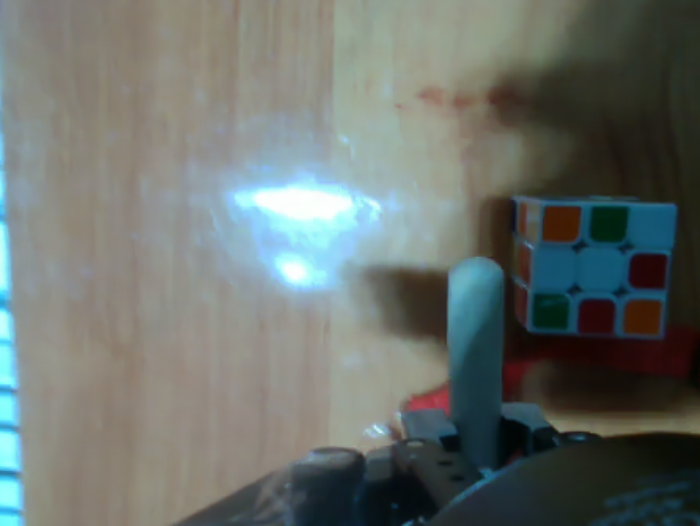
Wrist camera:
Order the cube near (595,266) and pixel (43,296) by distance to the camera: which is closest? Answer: The cube near (595,266)
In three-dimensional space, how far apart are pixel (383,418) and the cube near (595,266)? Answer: 0.135 m
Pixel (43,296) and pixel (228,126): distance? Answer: 0.130 m
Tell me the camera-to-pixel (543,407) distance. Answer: 0.357 m
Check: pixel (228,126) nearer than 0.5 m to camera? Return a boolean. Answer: True
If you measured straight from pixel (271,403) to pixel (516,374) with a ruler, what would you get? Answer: 0.125 m
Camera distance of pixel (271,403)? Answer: 0.366 m
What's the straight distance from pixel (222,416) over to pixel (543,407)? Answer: 0.164 m
